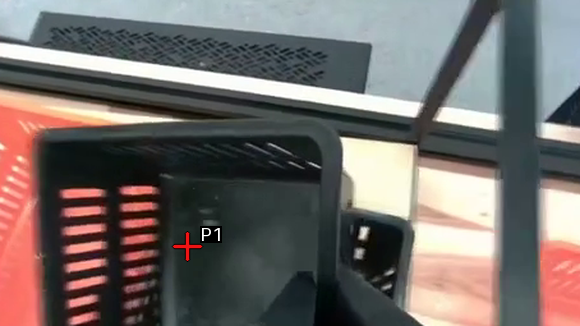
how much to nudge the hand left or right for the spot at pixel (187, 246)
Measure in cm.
Left 4.6 centimetres
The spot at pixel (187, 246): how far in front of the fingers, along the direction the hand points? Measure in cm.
5.0 centimetres
